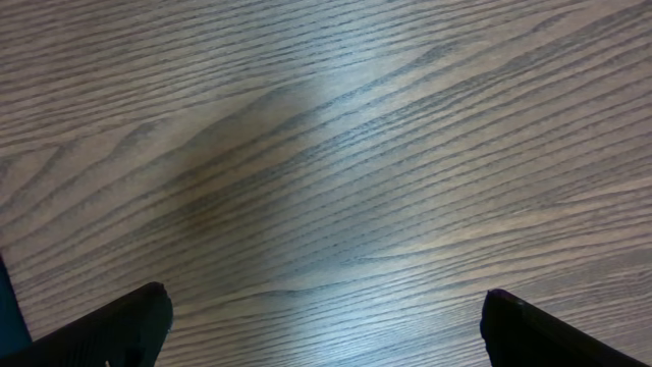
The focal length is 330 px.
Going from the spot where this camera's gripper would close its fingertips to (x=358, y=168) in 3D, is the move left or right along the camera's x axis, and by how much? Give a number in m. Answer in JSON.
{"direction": "right", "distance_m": 0.021}

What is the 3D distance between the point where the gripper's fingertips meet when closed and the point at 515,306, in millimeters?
50

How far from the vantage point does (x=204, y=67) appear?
0.191 metres

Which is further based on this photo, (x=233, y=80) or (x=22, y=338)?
(x=22, y=338)

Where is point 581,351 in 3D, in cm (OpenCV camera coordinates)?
(4.7, 3.1, 6.1)

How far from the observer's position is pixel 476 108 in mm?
208

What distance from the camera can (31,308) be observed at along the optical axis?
212mm

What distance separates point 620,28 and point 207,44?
25.3cm

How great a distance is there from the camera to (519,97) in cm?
20.9

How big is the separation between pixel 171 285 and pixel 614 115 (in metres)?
0.313

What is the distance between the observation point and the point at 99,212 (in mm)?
203

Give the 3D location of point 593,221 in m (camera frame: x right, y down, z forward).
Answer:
(0.189, 0.026, 0.232)

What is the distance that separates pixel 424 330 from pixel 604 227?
14.8cm

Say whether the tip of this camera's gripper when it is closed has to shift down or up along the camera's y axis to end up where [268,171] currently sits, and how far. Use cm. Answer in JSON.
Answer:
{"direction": "up", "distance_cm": 4.2}

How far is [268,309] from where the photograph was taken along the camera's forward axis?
226 mm

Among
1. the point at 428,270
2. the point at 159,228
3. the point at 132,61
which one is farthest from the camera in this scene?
the point at 428,270

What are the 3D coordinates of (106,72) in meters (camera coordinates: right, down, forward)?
(-0.126, -0.064, 0.187)

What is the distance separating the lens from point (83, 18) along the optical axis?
0.181 metres

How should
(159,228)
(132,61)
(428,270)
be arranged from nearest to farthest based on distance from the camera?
(132,61), (159,228), (428,270)

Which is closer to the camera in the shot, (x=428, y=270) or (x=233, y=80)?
(x=233, y=80)

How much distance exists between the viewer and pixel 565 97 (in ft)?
0.692

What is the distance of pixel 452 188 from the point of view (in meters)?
0.218

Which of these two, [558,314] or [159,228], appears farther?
[558,314]

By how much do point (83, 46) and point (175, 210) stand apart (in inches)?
4.14

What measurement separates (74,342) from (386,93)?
0.184m

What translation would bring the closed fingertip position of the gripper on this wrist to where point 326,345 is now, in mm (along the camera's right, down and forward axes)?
(1, 81, 140)

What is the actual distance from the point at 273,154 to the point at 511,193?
0.527ft
